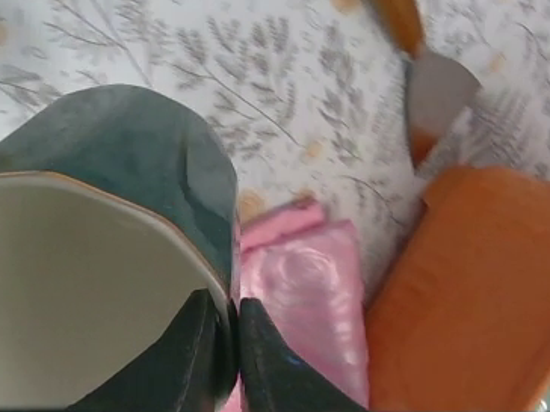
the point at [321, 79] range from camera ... 39.3 cm
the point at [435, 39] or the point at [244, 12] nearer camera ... the point at [244, 12]
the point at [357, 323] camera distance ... 45.8 cm
